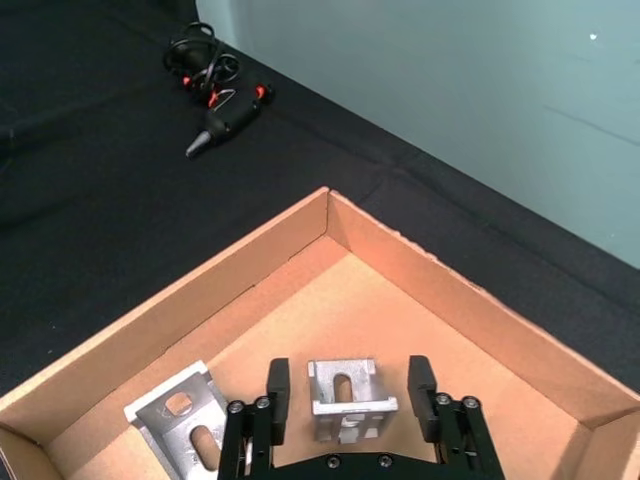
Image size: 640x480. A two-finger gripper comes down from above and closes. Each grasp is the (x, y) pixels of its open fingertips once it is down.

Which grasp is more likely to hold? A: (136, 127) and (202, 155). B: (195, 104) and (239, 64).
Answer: B

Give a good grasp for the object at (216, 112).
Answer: [[198, 123], [240, 137]]

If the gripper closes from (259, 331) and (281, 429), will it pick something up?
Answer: No

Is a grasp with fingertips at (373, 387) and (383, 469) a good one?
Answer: Yes

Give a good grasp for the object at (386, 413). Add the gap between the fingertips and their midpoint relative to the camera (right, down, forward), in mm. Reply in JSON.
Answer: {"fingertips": [[347, 394], [351, 460]], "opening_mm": 28, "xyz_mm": [14, 84, 177]}

